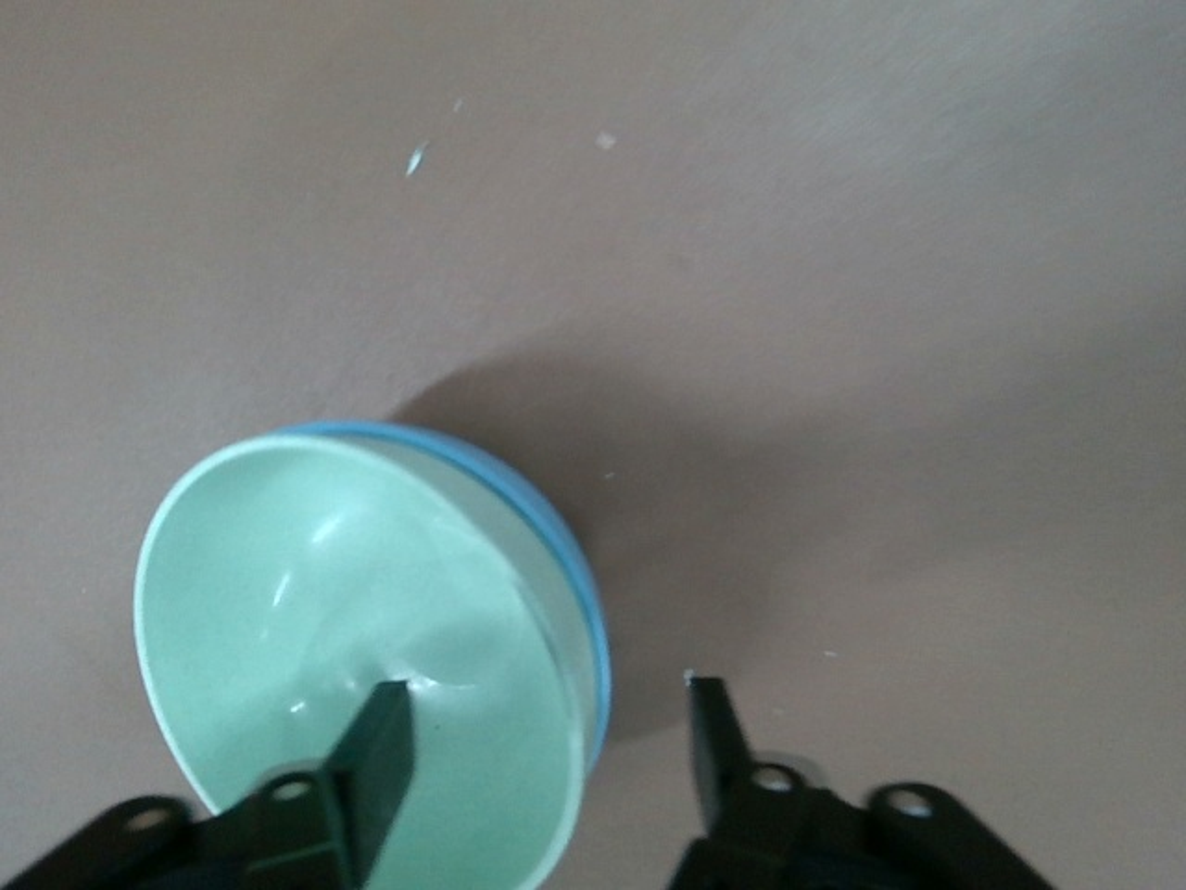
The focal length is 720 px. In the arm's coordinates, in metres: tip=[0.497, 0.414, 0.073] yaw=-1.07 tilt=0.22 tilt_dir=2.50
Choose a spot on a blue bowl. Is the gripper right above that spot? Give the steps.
Blue bowl: at (579, 614)
Spot straight below the gripper: (601, 597)
Error right in the picture ≈ 0.003 m
Error up in the picture ≈ 0.014 m (as if seen from straight overhead; perspective puts the point's pixel below the landing spot)
Picture right, in the arm's axes = (cos(yaw), sin(yaw)) = (cos(-1.07), sin(-1.07)) = (0.480, -0.877)
Picture up, in the arm's axes = (-sin(yaw), cos(yaw)) = (0.877, 0.480)
Move = error right × picture right + error up × picture up = 0.003 × (0.480, -0.877) + 0.014 × (0.877, 0.480) = (0.014, 0.004) m
New position = tip + move = (0.497, 0.414) + (0.014, 0.004) = (0.511, 0.418) m
Length of the move = √(0.014² + 0.004²) = 0.015 m
Lined up (within 0.02 m)? 0.015 < 0.02, so yes
